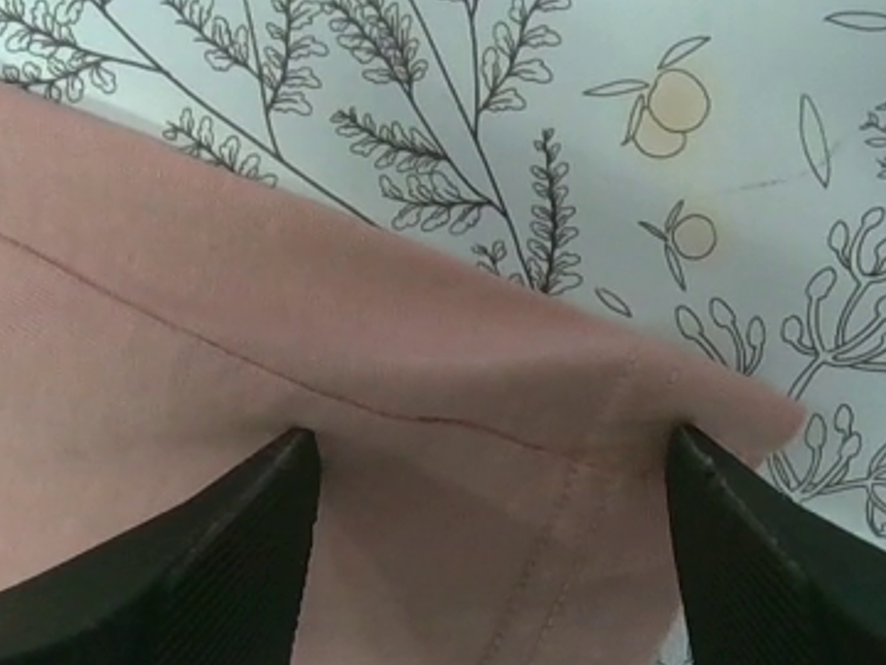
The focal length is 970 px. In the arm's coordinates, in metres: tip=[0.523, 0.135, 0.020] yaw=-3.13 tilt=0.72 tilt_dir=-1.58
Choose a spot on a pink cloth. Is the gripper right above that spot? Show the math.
Pink cloth: pixel (8, 326)
Where the gripper would land: (488, 442)
Error right in the image ≈ -0.076 m
Error up in the image ≈ 0.019 m
Image right, in the arm's axes = (cos(yaw), sin(yaw)) = (cos(-3.13), sin(-3.13)) = (-1.000, -0.012)
Image up, in the arm's axes = (-sin(yaw), cos(yaw)) = (0.012, -1.000)
Move = error right × image right + error up × image up = -0.076 × (-1.000, -0.012) + 0.019 × (0.012, -1.000) = (0.076, -0.018) m
Goal = tip + move = (0.523, 0.135) + (0.076, -0.018) = (0.599, 0.117) m
Length of the move = √(0.076² + (-0.018)²) = 0.078 m
Lined up (within 0.02 m)? 0.078 ≥ 0.02, so no
